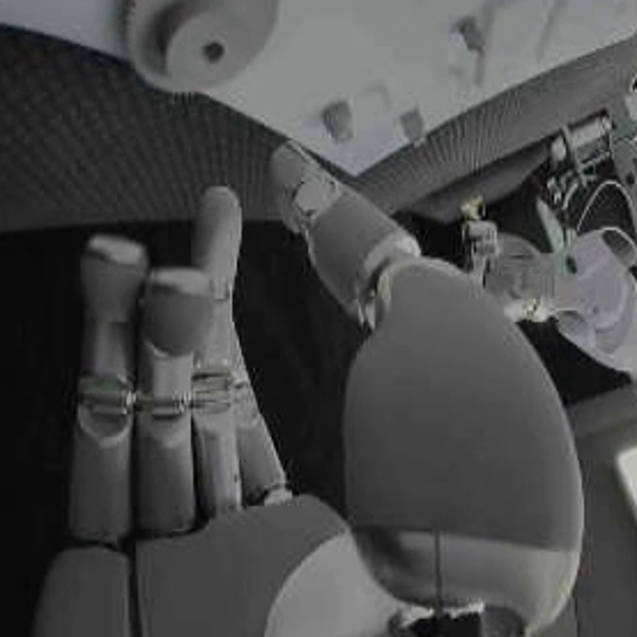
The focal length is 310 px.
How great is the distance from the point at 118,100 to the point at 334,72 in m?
0.13

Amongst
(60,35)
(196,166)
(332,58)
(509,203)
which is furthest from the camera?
(509,203)

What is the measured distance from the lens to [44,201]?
0.471 feet

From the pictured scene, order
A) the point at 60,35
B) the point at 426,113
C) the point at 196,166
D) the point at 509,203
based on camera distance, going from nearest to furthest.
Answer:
the point at 60,35 → the point at 196,166 → the point at 426,113 → the point at 509,203

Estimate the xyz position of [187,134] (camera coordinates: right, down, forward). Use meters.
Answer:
(-0.082, -0.094, 0.173)

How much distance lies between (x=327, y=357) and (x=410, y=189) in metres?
0.56

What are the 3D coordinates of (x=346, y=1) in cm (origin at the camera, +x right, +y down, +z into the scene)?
(1.6, -12.3, 12.2)

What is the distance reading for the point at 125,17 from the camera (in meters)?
0.08

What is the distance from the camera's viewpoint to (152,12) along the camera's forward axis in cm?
7.7

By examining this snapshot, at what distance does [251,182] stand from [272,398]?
557 millimetres

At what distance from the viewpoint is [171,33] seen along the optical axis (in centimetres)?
8.1

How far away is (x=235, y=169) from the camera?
0.24 metres

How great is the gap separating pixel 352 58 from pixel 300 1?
0.202ft

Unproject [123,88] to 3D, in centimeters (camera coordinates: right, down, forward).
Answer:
(-9.1, -8.9, 11.5)

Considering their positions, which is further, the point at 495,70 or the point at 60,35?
the point at 495,70

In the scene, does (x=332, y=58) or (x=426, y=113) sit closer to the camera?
(x=332, y=58)

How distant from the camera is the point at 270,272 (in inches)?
35.45

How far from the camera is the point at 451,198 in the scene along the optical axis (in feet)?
4.40

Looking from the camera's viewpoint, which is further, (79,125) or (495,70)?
(495,70)

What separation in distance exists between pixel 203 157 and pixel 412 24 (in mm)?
157

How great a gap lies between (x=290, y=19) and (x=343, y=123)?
89 millimetres

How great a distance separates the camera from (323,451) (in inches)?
34.54

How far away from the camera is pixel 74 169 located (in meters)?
0.14
